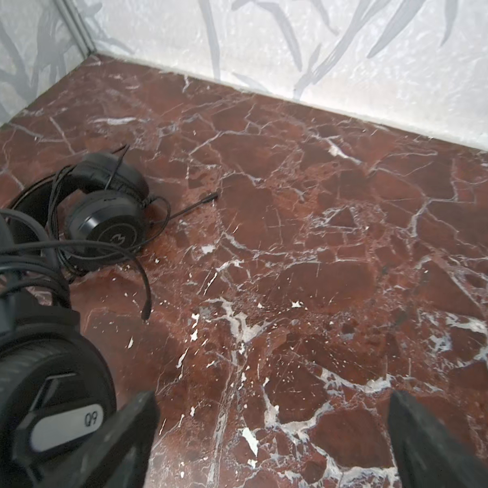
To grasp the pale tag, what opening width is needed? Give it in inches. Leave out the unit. 0.5
